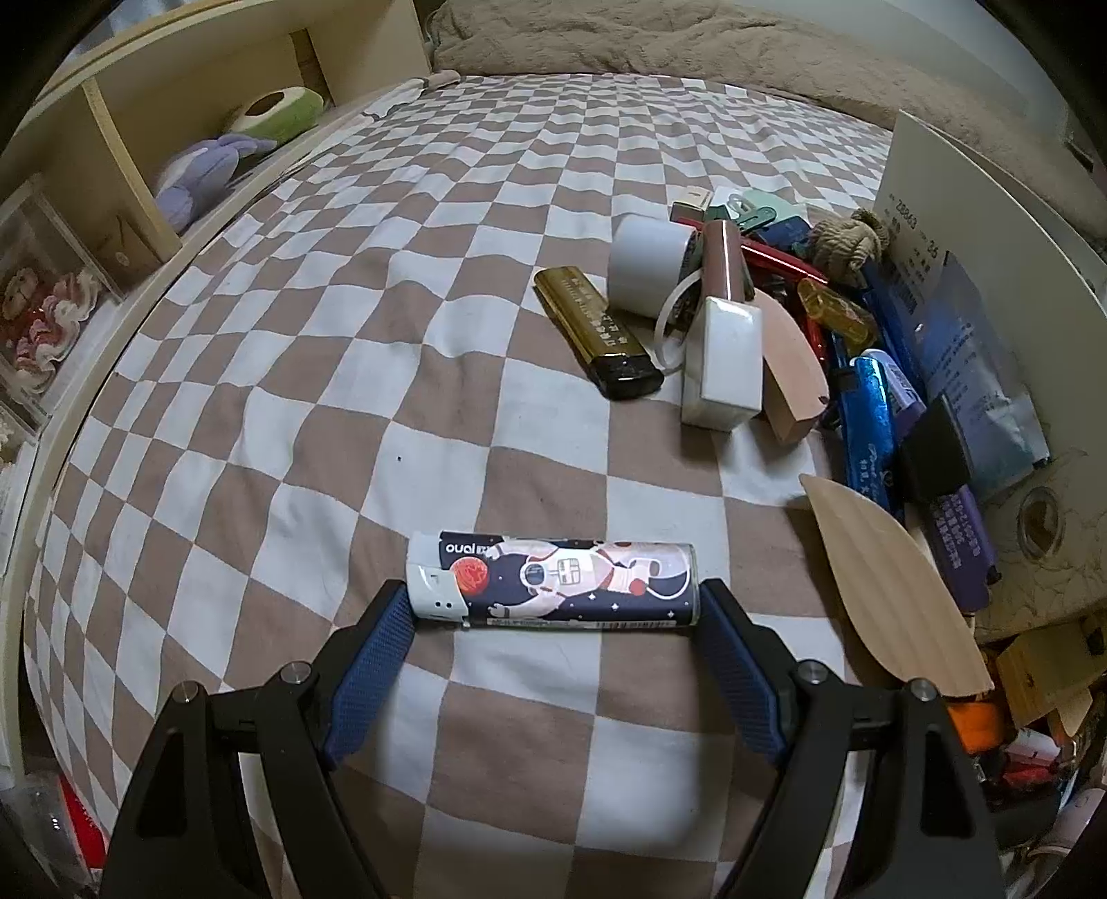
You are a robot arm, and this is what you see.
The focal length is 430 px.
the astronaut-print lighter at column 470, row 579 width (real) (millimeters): 23
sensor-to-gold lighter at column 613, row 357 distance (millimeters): 153
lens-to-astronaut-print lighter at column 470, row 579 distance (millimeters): 106
